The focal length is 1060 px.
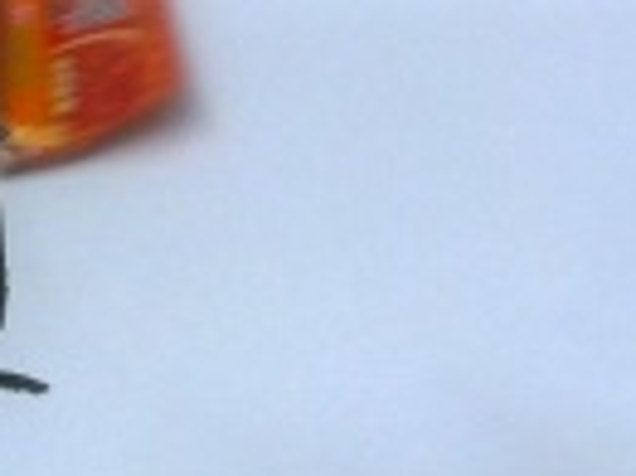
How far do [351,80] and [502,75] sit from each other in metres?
0.066

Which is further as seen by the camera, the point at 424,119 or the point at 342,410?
the point at 424,119

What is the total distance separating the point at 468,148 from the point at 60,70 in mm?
195

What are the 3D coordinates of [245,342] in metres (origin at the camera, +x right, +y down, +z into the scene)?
(-0.025, 0.034, 0.361)

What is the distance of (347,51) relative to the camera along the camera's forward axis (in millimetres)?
488

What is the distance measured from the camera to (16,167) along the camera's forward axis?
44.8cm

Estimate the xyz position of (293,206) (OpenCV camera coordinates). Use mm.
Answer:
(-10, -13, 410)

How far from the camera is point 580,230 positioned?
382 mm

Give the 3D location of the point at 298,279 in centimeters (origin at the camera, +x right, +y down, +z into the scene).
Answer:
(-0.7, 1.4, 38.0)

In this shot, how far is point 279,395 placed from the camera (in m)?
0.342

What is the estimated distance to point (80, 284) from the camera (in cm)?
39.2

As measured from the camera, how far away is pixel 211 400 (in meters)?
0.344

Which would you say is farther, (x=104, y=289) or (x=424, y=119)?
(x=424, y=119)

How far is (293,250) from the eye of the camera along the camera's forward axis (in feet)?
1.285

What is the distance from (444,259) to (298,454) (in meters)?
0.092

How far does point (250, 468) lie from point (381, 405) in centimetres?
4.5

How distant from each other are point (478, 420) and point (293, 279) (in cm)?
8.7

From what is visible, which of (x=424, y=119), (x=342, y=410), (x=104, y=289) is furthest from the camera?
(x=424, y=119)

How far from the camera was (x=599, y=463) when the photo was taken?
1.021 feet

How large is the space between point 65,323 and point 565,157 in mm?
199

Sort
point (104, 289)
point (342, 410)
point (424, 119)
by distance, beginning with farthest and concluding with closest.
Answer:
point (424, 119) → point (104, 289) → point (342, 410)

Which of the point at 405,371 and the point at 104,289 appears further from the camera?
the point at 104,289

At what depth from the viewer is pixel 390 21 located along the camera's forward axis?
504mm
